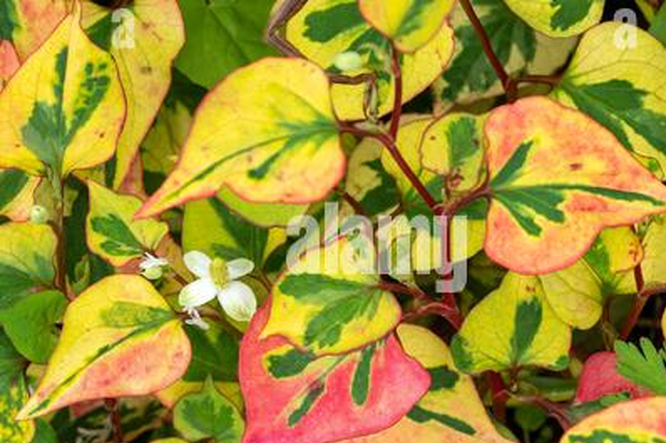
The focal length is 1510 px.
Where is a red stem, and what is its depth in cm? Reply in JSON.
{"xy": [397, 92], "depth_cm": 36.2}
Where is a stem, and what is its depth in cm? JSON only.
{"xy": [59, 228], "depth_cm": 42.7}
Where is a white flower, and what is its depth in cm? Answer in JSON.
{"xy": [220, 285], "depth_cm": 41.4}
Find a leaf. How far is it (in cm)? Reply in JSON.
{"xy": [559, 186], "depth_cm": 36.1}
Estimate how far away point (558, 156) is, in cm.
36.1
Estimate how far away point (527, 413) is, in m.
0.497
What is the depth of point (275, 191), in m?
0.347
